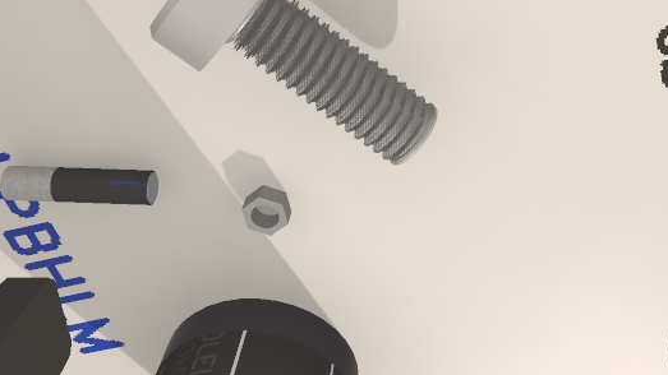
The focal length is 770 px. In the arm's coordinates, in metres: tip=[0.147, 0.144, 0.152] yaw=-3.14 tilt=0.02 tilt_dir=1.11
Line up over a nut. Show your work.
Nut: pixel (263, 220)
Where the gripper would land: (389, 117)
Gap right in the picture: about -0.042 m
Gap up in the picture: about -0.050 m
Picture right, in the arm's axes = (cos(yaw), sin(yaw)) = (cos(-3.14), sin(-3.14)) = (-1.000, -0.002)
Picture up, in the arm's axes = (-sin(yaw), cos(yaw)) = (0.002, -1.000)
Move = gap right * picture right + gap up * picture up = -0.042 * (-1.000, -0.002) + (-0.050) * (0.002, -1.000) = (0.042, 0.050) m
Goal = tip + move = (0.147, 0.144) + (0.042, 0.050) = (0.189, 0.194) m
Distance to move = sqrt(0.042^2 + 0.050^2) = 0.065 m
Lined up before moving (within 0.02 m)? 0.065 >= 0.02, so no
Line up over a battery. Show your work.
Battery: pixel (79, 185)
Where the gripper would land: (389, 117)
Gap right in the picture: about -0.094 m
Gap up in the picture: about -0.034 m
Picture right, in the arm's axes = (cos(yaw), sin(yaw)) = (cos(-3.14), sin(-3.14)) = (-1.000, -0.002)
Picture up, in the arm's axes = (-sin(yaw), cos(yaw)) = (0.002, -1.000)
Move = gap right * picture right + gap up * picture up = -0.094 * (-1.000, -0.002) + (-0.034) * (0.002, -1.000) = (0.094, 0.034) m
Goal = tip + move = (0.147, 0.144) + (0.094, 0.034) = (0.241, 0.178) m
Distance to move = sqrt(0.094^2 + 0.034^2) = 0.100 m
Lined up before moving (within 0.02 m)? 0.100 >= 0.02, so no
